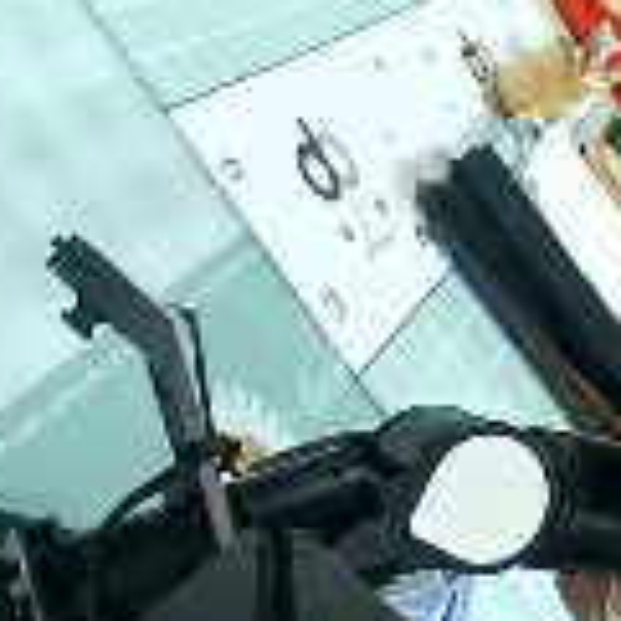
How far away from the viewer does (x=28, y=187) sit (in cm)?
81.3

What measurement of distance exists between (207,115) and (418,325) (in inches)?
10.87

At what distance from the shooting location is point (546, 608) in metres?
0.90

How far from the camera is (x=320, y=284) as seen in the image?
3.425ft

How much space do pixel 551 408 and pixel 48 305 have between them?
66.0 centimetres

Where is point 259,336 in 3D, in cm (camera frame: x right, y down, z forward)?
(-3.9, 2.0, 93.4)

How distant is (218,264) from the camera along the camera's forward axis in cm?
94.0

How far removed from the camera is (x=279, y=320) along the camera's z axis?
0.96 meters

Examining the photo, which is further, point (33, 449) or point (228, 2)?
point (228, 2)

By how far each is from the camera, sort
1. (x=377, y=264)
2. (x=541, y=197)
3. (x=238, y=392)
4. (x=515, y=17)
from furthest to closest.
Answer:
(x=515, y=17) → (x=541, y=197) → (x=377, y=264) → (x=238, y=392)

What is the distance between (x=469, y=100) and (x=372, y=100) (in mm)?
262

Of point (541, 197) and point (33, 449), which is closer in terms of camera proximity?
point (33, 449)

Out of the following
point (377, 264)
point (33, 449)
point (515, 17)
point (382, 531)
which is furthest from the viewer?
point (515, 17)

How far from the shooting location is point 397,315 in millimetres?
1121

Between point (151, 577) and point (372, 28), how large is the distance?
1055mm

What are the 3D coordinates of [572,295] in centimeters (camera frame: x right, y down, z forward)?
(28.2, -1.6, 133.7)

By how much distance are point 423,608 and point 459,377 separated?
0.38 meters

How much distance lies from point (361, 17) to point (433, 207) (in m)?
0.26

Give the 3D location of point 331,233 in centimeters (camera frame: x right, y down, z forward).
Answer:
(1.8, -6.8, 110.0)

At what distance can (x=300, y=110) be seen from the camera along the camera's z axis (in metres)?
1.17

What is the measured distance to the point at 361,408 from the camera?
99.7 cm

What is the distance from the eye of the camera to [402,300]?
1.14 metres

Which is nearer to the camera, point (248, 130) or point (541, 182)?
point (248, 130)
